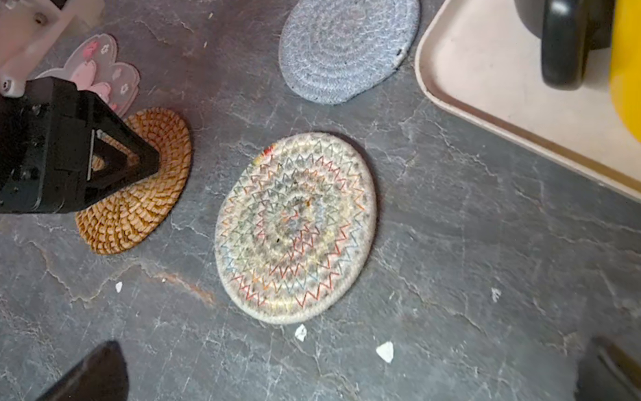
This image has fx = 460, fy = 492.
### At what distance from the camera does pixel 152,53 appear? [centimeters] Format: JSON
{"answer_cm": 40.5}

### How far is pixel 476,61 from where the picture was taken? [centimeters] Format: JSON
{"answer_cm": 26.0}

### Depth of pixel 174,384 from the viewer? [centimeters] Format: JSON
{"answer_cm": 29.2}

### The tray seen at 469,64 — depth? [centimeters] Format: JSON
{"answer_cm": 26.1}

